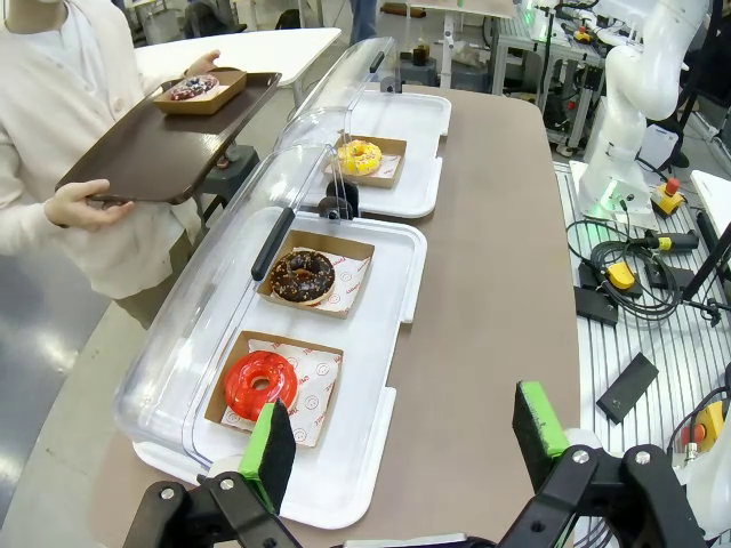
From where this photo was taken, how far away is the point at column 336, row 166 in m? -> 0.599
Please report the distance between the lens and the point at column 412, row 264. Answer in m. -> 0.594
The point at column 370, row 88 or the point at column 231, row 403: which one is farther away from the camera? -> point at column 370, row 88
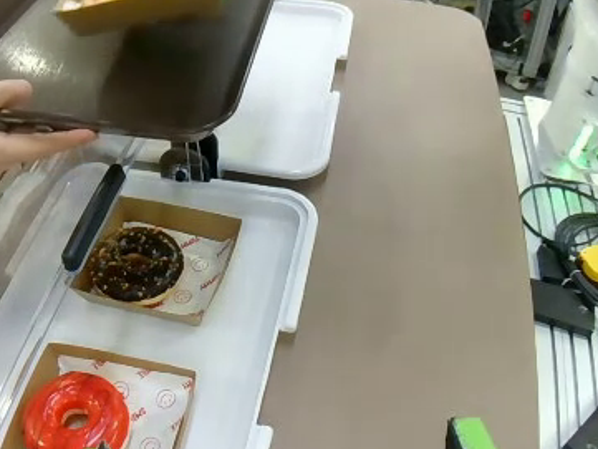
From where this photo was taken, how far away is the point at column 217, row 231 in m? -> 0.609
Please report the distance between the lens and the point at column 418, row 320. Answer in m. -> 0.576
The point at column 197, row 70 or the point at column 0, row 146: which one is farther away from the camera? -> point at column 197, row 70
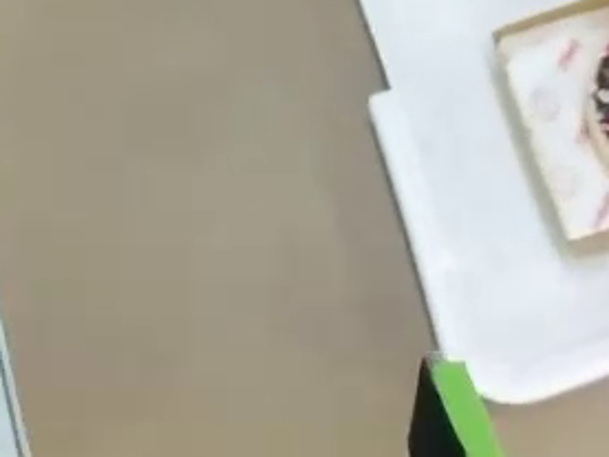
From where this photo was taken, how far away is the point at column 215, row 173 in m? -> 0.462
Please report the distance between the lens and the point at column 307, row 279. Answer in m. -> 0.453
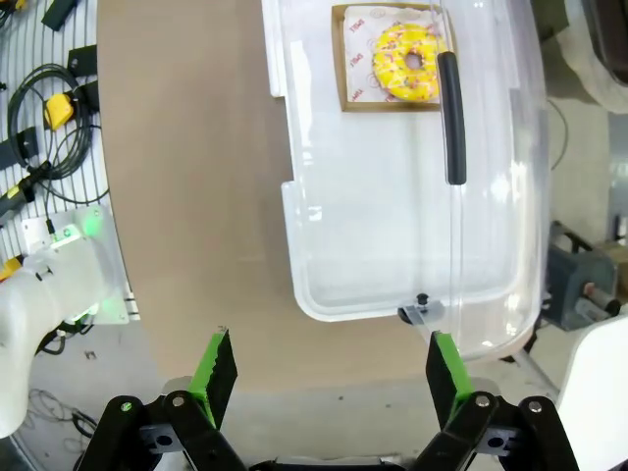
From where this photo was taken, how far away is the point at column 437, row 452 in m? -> 0.071
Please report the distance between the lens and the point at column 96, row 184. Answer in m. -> 0.582
